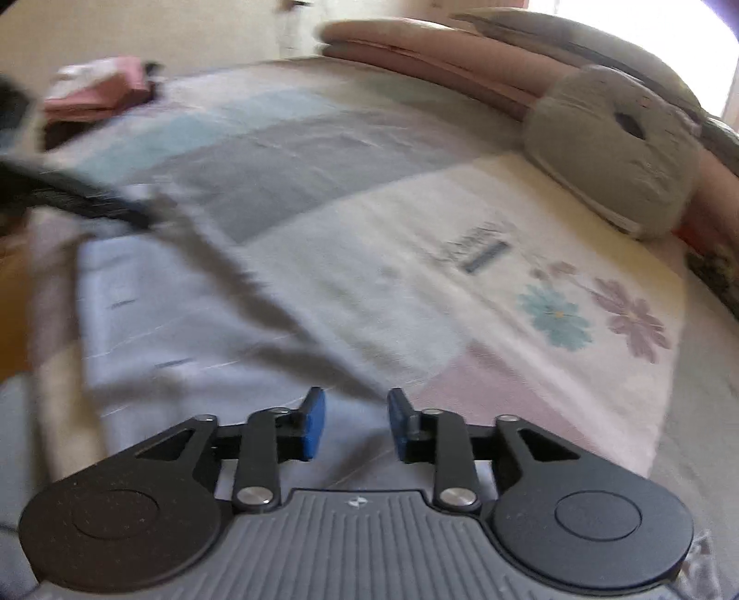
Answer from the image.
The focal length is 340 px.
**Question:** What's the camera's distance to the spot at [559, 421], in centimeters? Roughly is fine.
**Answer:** about 19 centimeters

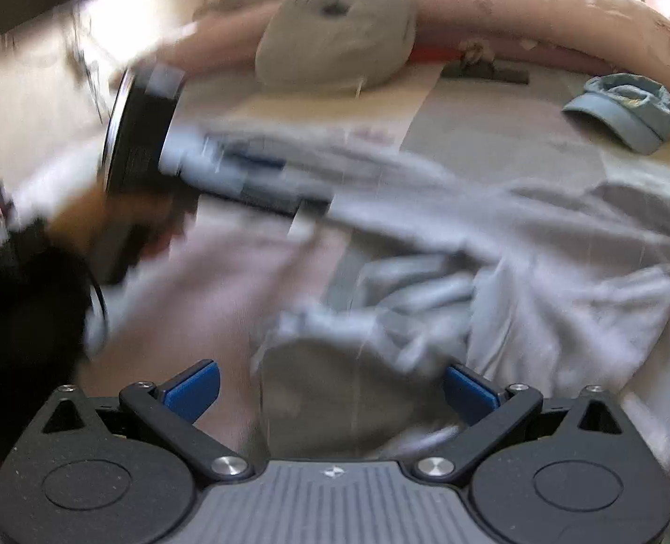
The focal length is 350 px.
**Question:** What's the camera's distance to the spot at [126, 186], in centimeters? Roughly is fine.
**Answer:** about 20 centimeters

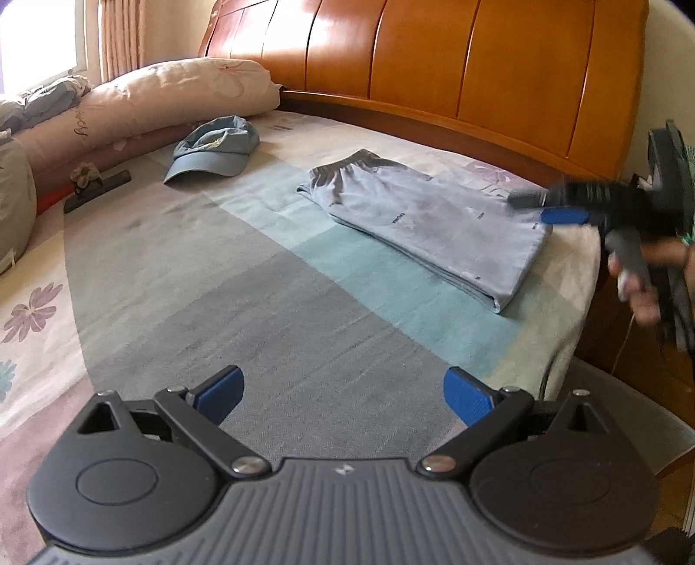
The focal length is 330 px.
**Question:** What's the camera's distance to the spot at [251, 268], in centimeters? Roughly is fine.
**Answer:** about 33 centimeters

